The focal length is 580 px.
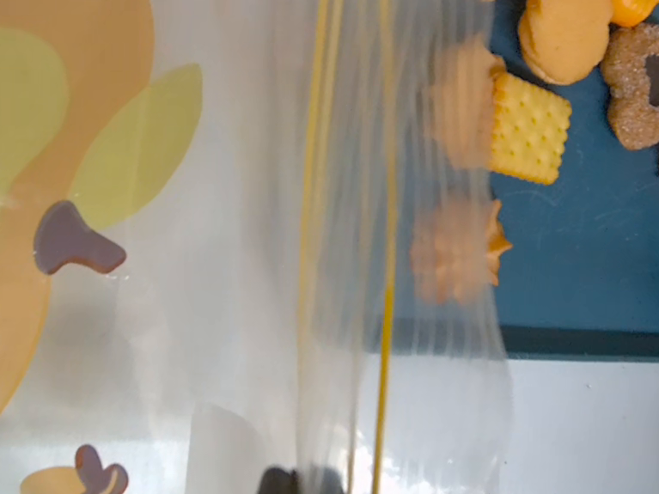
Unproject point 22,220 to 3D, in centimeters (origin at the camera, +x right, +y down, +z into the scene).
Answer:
(-9.0, -0.8, 16.5)

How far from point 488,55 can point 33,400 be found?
18.6 centimetres

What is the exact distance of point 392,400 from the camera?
224mm

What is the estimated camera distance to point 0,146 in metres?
0.160

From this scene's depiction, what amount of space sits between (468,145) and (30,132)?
0.481 ft

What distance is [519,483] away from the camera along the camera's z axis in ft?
0.861

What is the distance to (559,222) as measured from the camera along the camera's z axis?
246mm

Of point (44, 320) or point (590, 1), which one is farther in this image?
point (590, 1)

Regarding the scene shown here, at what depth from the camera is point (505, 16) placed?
0.722ft

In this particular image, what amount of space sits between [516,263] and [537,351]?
0.036 m

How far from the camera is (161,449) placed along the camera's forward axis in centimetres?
18.8

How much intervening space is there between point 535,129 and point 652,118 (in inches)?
2.54

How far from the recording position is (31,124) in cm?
16.2

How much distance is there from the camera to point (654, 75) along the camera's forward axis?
241 mm

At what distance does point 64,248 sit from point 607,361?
8.74 inches

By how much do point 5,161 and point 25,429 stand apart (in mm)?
75

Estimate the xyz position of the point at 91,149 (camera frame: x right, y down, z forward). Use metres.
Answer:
(-0.072, -0.028, 0.167)

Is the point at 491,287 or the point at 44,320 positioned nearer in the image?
the point at 44,320

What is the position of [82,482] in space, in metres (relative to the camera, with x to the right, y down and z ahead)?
(-0.076, 0.066, 0.183)

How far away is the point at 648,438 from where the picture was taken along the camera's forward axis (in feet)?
0.938
